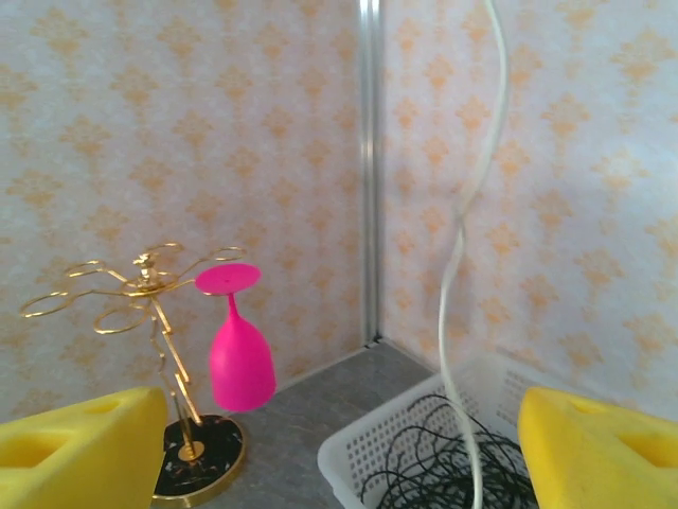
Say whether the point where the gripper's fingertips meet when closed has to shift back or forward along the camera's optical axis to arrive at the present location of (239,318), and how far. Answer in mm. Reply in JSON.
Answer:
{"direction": "forward", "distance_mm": 406}

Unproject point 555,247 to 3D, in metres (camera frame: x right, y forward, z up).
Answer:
(0.292, 0.566, 0.005)

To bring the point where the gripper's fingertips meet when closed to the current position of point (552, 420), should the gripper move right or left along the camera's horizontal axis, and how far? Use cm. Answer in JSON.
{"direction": "right", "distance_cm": 4.0}

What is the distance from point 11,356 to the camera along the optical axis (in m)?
0.564

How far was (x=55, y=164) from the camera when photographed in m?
0.535

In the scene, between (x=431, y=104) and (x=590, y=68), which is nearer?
(x=590, y=68)

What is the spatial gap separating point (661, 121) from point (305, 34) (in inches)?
20.48

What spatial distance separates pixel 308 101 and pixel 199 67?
19.0 centimetres

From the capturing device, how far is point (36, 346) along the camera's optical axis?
0.579 m

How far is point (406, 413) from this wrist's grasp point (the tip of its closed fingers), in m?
0.519

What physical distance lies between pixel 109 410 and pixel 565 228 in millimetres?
584

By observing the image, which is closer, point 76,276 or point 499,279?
point 76,276

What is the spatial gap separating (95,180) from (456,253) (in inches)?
22.04

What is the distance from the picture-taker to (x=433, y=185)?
2.367 feet

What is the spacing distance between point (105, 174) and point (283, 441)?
1.549ft

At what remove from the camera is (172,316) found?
0.683 m

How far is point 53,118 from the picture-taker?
520mm

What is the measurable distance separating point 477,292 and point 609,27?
405 millimetres

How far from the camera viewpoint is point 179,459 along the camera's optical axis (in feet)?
1.931

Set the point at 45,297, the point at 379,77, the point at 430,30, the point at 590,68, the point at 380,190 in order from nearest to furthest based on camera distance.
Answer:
1. the point at 590,68
2. the point at 45,297
3. the point at 430,30
4. the point at 379,77
5. the point at 380,190

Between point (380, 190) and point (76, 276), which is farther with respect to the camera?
point (380, 190)

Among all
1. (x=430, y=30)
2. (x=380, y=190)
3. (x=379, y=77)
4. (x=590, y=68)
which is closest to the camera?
(x=590, y=68)

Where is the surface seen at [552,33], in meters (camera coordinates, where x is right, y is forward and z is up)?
(0.257, 0.504, 0.267)

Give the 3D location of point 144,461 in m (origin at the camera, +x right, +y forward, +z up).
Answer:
(-0.040, 0.083, -0.043)

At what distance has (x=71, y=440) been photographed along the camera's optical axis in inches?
2.67

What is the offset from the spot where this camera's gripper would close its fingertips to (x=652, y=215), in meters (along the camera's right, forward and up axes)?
(0.348, 0.369, 0.075)

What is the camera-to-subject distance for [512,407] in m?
0.635
